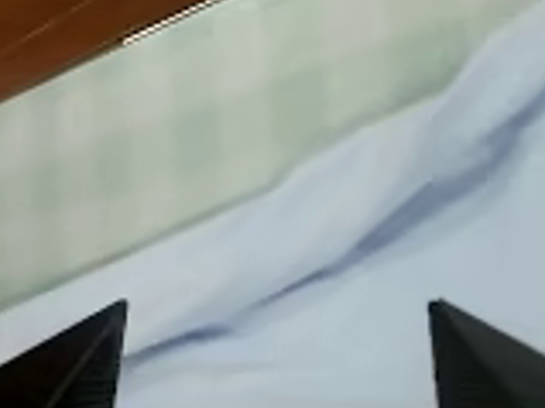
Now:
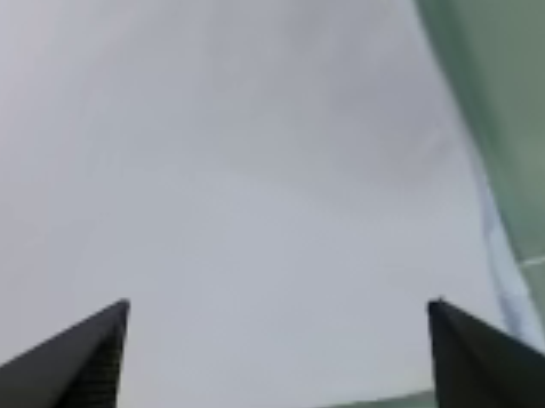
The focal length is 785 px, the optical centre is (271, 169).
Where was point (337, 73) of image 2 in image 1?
out of view
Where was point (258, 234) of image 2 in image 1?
out of view
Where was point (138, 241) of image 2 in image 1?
out of view
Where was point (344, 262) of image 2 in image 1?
out of view
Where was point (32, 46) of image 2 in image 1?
out of view
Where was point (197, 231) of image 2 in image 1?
out of view
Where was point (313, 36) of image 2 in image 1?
out of view
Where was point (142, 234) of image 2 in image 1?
out of view
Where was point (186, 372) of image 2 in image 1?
out of view
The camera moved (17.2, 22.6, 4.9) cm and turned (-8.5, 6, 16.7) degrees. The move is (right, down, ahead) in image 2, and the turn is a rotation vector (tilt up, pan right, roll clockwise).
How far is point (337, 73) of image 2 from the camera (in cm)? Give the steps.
In image 1: out of view, so can't triangulate
Depth ≈ 26.1 cm
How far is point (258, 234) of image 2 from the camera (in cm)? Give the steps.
In image 1: out of view, so can't triangulate
Depth ≈ 29.5 cm
